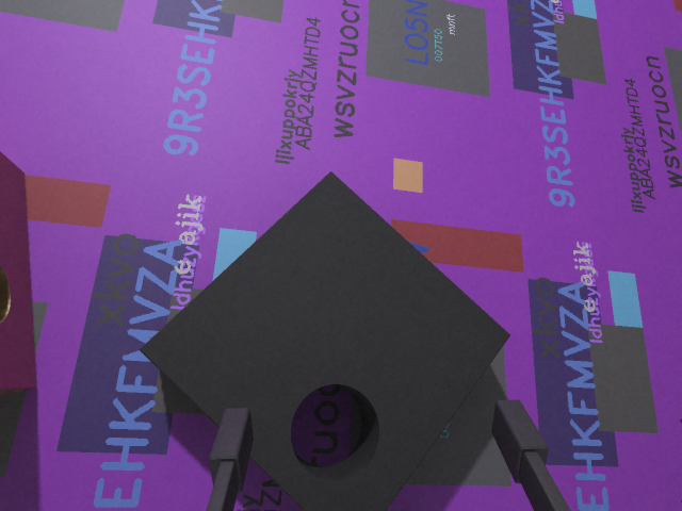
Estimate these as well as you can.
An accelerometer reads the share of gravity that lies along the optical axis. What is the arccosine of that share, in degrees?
Roughly 19°.
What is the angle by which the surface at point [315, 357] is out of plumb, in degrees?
Roughly 90°.
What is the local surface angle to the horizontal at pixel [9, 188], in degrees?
Roughly 90°.
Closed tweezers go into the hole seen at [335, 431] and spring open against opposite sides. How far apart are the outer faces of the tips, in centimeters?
Roughly 3.4 centimetres.
